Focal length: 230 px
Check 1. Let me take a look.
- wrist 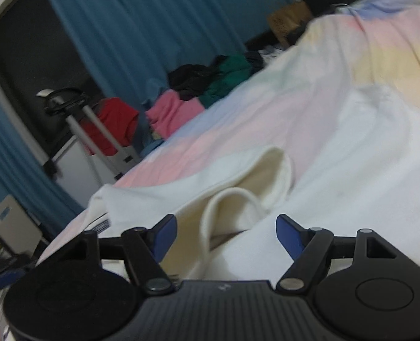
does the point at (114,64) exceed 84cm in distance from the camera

yep

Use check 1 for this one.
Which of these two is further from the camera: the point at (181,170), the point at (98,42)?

the point at (98,42)

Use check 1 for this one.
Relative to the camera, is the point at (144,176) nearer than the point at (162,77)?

yep

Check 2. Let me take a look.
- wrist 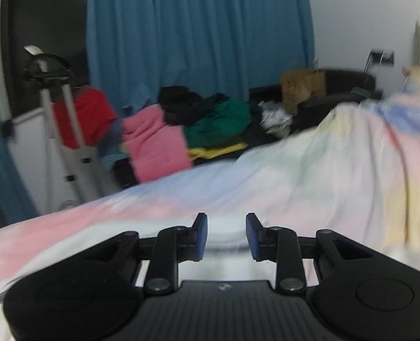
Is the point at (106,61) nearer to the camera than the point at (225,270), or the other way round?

the point at (225,270)

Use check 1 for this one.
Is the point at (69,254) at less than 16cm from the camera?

yep

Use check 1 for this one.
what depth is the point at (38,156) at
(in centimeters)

137cm

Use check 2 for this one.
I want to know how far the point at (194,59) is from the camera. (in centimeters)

139cm

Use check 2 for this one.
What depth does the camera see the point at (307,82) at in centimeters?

136cm

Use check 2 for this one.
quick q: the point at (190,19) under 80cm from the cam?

nope

